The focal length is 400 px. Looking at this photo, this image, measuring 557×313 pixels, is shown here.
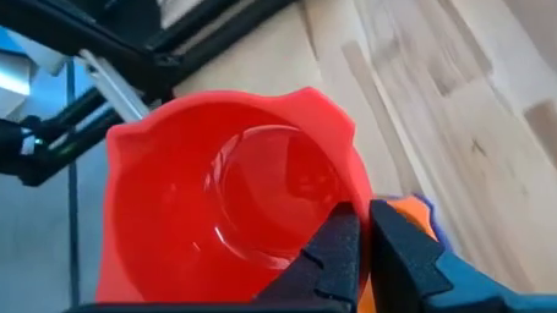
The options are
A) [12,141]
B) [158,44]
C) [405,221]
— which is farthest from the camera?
[12,141]

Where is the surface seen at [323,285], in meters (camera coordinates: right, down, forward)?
(0.007, 0.020, 0.062)

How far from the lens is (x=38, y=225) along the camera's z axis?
2242mm

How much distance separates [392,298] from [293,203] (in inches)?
2.49

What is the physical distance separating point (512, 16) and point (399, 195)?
164 mm

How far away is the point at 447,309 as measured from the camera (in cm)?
5.3

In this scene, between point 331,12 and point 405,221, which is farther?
point 331,12

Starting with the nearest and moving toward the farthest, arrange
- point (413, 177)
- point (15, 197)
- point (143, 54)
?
point (413, 177), point (143, 54), point (15, 197)

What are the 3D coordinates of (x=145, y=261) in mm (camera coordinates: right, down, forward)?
(-39, 31, 122)

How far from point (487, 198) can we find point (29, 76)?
322.7cm

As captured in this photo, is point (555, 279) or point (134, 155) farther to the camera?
point (555, 279)

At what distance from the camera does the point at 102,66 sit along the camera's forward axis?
429 millimetres

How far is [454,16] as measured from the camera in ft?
1.026

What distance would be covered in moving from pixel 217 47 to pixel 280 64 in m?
0.093

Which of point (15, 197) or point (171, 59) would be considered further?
point (15, 197)

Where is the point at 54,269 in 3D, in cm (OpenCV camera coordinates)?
(-106.6, 54.3, 204.1)

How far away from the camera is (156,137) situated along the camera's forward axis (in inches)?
4.65

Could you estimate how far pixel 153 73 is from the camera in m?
0.476

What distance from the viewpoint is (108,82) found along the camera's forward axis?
1.410 ft

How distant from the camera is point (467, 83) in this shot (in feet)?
0.961

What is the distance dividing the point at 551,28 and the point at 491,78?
0.179 ft

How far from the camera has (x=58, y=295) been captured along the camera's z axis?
197.1 cm

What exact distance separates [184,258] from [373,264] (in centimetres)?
6.7
